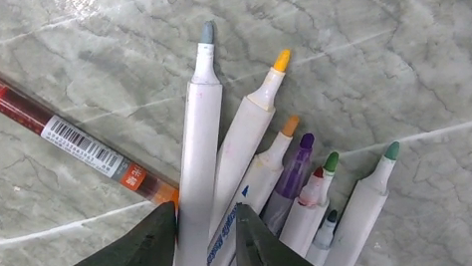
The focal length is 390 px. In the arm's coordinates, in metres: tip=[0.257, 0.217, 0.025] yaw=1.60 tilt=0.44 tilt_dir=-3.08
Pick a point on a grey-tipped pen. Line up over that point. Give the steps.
Grey-tipped pen: at (198, 146)
Where the gripper would land: (203, 211)
Error right in the image ≈ -0.001 m
Error up in the image ≈ 0.026 m
Image right, in the arm's axes = (cos(yaw), sin(yaw)) = (cos(1.60), sin(1.60)) = (-0.029, 1.000)
Image up, in the arm's axes = (-sin(yaw), cos(yaw)) = (-1.000, -0.029)
Move = error right × image right + error up × image up = -0.001 × (-0.029, 1.000) + 0.026 × (-1.000, -0.029) = (-0.026, -0.002) m
Target = tip + move = (0.257, 0.217) + (-0.026, -0.002) = (0.231, 0.215) m
Length of the move = √((-0.026)² + (-0.002)²) = 0.026 m
Lined up before the move (within 0.02 m)? 0.026 ≥ 0.02, so no
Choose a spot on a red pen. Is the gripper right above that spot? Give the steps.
Red pen: at (21, 112)
Where the gripper would land: (203, 211)
Error right in the image ≈ -0.065 m
Error up in the image ≈ 0.039 m
Image right, in the arm's axes = (cos(yaw), sin(yaw)) = (cos(1.60), sin(1.60)) = (-0.029, 1.000)
Image up, in the arm's axes = (-sin(yaw), cos(yaw)) = (-1.000, -0.029)
Move = error right × image right + error up × image up = -0.065 × (-0.029, 1.000) + 0.039 × (-1.000, -0.029) = (-0.037, -0.066) m
Target = tip + move = (0.257, 0.217) + (-0.037, -0.066) = (0.220, 0.151) m
Length of the move = √((-0.037)² + (-0.066)²) = 0.076 m
Lined up (within 0.02 m)? 0.076 ≥ 0.02, so no
